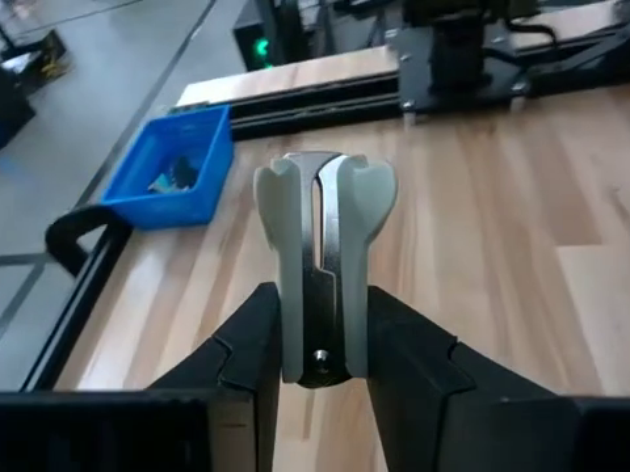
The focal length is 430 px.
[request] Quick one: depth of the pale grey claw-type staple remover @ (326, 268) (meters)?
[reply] About 0.097 m
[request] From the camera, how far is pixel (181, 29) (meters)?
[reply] About 3.579 m
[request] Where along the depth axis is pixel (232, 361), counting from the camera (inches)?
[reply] About 2.6 in
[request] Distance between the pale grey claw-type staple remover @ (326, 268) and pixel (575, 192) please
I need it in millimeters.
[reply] About 354 mm
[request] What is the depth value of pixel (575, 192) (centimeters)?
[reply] About 37.4 cm
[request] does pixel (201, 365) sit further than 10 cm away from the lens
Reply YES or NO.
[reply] NO
